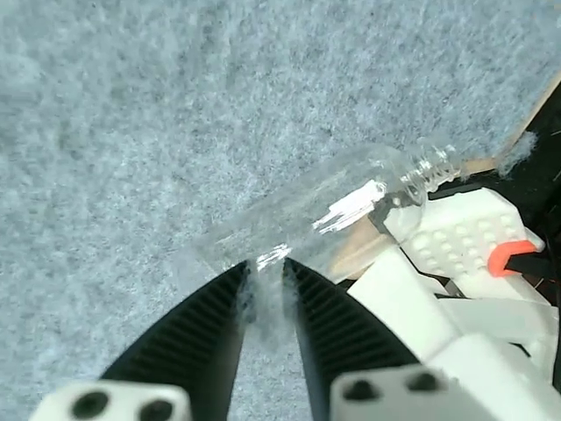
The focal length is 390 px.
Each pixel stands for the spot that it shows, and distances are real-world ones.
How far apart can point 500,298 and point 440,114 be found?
8.8cm

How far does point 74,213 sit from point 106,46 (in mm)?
65

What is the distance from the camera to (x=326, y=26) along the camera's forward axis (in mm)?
129

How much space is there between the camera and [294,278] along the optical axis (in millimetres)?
129

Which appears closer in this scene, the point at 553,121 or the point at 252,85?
the point at 252,85

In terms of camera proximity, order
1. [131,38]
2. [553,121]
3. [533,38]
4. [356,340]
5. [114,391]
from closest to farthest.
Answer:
[114,391] < [356,340] < [131,38] < [533,38] < [553,121]

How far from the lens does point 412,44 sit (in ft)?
0.46

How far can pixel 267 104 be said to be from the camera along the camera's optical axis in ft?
0.46

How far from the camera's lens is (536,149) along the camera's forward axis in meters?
0.17

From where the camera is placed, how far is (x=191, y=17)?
0.12 meters

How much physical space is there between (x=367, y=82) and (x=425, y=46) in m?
0.02

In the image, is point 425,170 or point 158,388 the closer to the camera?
point 158,388

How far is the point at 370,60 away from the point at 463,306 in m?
0.10

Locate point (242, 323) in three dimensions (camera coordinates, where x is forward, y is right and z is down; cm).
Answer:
(11.5, -1.1, 3.3)

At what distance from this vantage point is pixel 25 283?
16.6 centimetres

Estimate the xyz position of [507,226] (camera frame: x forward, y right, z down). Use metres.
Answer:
(0.178, 0.102, 0.007)

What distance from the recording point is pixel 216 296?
11.5 cm

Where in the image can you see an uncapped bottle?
(333,211)
